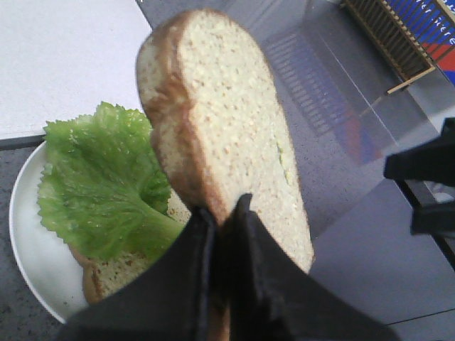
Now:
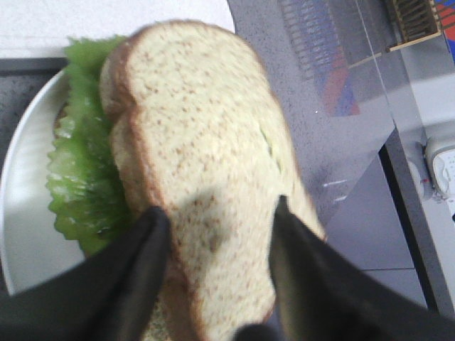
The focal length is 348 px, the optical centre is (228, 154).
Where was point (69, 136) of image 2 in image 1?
[50, 173]
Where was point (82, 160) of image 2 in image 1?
[59, 188]
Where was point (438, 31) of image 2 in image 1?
[431, 66]
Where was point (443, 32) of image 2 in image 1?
[436, 65]
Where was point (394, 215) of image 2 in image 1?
[437, 248]
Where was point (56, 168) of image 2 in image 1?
[43, 193]
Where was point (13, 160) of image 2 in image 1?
[19, 191]
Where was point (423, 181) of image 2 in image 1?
out of view
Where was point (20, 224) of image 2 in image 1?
[25, 229]
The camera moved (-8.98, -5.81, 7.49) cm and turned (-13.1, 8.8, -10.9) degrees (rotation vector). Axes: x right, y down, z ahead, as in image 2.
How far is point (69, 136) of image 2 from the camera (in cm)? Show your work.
Same point in image 1: (50, 173)
Lens distortion: small
Corrected for the turn = (50, 173) rotated by (13.1, -8.8, 10.9) degrees = (-22, 47)
Parallax in x = -22 - 69 = -91 px
Pixels from centre = -22 - 228 = -250 px
Depth = (focal length · move right - pixels from centre · move ahead) / parallax = (348 · (-8.98) - (-250) · 7.49) / (-91) = (-3125.04 - (-1872.5)) / (-91) = -1252.54 / (-91) = 13.8 cm
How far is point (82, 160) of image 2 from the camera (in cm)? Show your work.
Same point in image 1: (59, 188)
Lens distortion: small
Corrected for the turn = (59, 188) rotated by (13.1, -8.8, 10.9) degrees = (-12, 66)
Parallax in x = -12 - 82 = -94 px
Pixels from centre = -12 - 228 = -240 px
Depth = (focal length · move right - pixels from centre · move ahead) / parallax = (348 · (-8.98) - (-240) · 7.49) / (-94) = (-3125.04 - (-1797.6)) / (-94) = -1327.44 / (-94) = 14.1 cm
